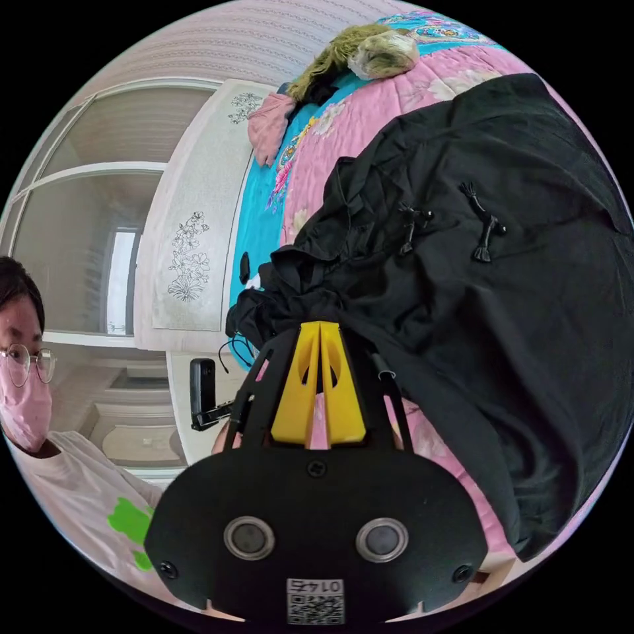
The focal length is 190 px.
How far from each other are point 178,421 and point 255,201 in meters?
1.469

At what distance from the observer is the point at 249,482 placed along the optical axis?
3.9 cm

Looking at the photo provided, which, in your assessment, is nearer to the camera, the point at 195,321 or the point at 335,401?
the point at 335,401

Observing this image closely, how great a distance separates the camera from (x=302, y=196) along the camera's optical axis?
415 mm

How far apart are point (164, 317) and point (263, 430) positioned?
41.13 inches

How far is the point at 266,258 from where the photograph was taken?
611 mm

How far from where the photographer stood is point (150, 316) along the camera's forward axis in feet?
2.417

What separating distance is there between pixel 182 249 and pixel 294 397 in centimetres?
105.0

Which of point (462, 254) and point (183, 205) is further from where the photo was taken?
point (183, 205)

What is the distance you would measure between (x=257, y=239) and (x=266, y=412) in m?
0.768

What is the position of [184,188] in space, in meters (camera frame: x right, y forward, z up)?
(-0.714, 0.701, 0.738)

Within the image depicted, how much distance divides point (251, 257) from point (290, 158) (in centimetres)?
44.2

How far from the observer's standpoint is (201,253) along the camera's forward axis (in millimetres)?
820

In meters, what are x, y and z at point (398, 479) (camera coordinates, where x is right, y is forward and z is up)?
(0.024, 0.039, -0.045)

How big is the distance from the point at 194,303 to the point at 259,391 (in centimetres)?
98.3

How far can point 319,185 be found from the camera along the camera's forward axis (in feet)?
1.173

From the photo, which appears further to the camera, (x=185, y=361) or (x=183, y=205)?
(x=185, y=361)

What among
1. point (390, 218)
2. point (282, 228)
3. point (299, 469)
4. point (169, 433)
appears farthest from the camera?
point (169, 433)

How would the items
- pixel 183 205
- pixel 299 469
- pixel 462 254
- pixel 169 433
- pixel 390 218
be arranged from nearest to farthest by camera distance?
pixel 299 469, pixel 462 254, pixel 390 218, pixel 183 205, pixel 169 433

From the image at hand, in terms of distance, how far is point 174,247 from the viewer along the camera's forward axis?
74.7 centimetres

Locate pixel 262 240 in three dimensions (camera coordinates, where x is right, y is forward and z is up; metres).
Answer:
(-0.202, 0.658, 0.318)

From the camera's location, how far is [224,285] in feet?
2.968

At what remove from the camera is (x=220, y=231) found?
2.779 ft
